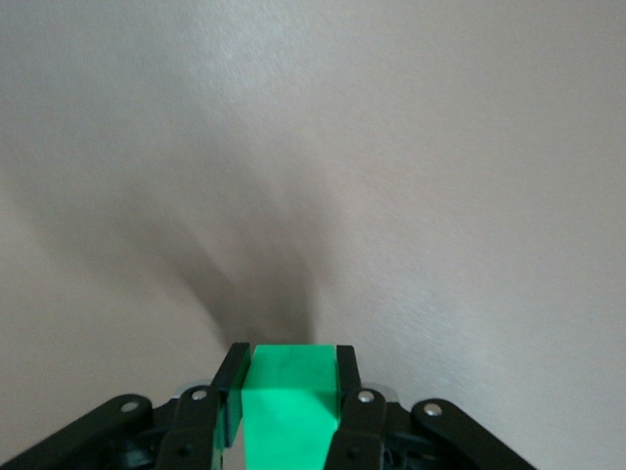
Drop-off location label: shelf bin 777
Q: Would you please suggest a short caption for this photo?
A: Gripper above a plain pale surface
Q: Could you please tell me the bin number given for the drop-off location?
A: Bin 777
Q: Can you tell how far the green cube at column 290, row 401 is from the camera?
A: 13.1 centimetres.
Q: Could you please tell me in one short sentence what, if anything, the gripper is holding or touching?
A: The gripper is holding a green block.
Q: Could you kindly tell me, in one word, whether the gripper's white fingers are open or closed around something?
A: Black
